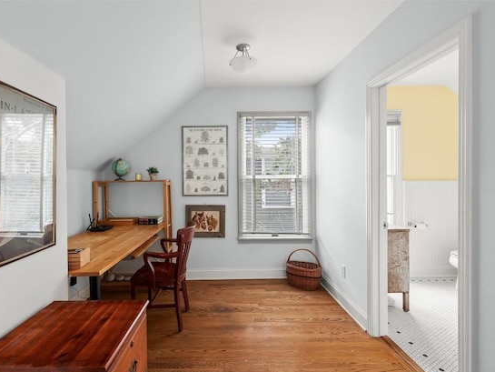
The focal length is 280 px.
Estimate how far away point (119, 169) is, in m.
3.303
